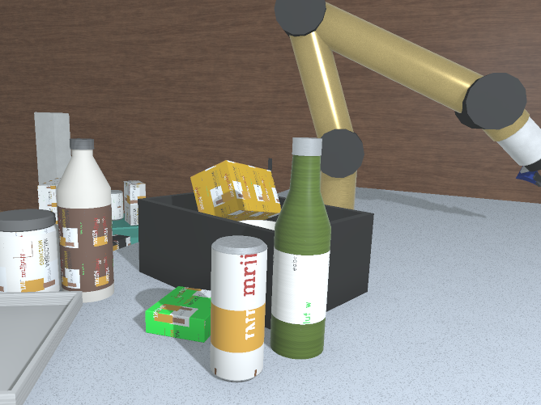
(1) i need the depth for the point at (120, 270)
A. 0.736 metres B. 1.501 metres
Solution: A
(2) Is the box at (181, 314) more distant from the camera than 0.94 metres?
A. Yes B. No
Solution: B
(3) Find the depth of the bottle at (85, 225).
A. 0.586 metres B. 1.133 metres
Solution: A
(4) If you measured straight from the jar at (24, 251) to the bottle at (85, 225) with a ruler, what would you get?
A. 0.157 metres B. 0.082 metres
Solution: B
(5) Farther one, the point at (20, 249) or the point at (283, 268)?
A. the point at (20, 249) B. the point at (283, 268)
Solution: A
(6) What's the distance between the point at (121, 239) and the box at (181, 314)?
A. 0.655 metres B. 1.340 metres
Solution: B
